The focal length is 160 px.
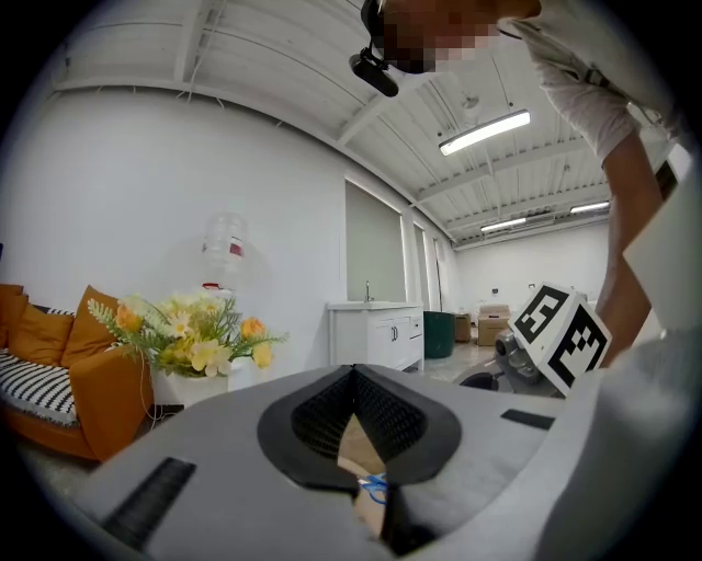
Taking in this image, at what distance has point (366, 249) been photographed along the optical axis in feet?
7.256

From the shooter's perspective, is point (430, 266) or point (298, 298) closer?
point (298, 298)

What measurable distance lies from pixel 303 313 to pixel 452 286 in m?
4.407

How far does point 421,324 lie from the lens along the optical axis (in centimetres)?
179.7

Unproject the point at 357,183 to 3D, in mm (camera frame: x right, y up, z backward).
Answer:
(70, 1457, -2255)

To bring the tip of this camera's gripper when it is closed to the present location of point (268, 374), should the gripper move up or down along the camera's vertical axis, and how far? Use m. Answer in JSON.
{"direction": "down", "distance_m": 0.668}

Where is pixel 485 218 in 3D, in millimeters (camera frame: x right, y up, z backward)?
(3395, 1593, -3398)

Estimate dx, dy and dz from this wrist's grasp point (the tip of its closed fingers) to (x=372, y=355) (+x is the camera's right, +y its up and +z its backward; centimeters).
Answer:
(14.4, -51.6, -107.2)

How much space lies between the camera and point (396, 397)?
0.064 metres

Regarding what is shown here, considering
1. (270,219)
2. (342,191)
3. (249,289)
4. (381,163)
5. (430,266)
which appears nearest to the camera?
(249,289)

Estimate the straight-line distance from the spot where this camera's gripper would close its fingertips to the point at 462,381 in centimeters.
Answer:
14.0

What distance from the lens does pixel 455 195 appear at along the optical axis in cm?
298.7

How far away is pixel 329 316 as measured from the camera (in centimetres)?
152.6

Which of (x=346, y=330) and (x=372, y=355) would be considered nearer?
(x=372, y=355)

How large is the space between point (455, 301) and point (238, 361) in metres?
5.168

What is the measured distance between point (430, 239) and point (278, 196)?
378.3 centimetres

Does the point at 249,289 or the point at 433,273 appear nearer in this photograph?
the point at 249,289

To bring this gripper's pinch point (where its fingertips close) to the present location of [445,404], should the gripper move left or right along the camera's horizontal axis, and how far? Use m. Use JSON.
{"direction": "right", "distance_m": 0.028}

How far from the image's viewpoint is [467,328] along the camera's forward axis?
266.4 cm

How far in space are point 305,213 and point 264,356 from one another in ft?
5.203

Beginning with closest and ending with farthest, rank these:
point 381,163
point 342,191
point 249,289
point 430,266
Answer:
point 249,289, point 342,191, point 381,163, point 430,266

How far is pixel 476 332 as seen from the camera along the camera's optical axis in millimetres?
3243

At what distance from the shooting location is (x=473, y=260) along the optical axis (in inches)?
180.76

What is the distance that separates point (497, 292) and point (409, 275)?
3.502 m

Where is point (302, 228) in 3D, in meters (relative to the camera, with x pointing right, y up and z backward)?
(-0.477, 0.500, -1.495)

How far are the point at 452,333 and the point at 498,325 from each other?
103.8cm

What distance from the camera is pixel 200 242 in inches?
35.43
